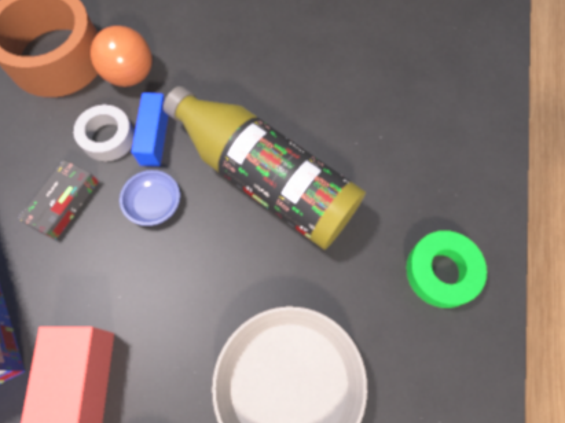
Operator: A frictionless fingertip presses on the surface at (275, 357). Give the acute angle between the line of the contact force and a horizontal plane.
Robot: 90 degrees
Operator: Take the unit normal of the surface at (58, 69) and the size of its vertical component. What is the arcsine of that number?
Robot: 0 degrees
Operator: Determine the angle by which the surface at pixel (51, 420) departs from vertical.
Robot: 90 degrees
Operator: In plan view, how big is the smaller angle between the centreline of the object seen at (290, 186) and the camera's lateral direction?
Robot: 38 degrees
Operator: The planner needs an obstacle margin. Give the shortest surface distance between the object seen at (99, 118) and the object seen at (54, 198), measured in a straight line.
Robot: 1.8 centimeters
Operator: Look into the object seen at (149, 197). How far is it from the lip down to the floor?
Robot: 1.1 centimeters
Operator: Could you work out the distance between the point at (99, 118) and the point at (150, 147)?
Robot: 7.2 centimeters
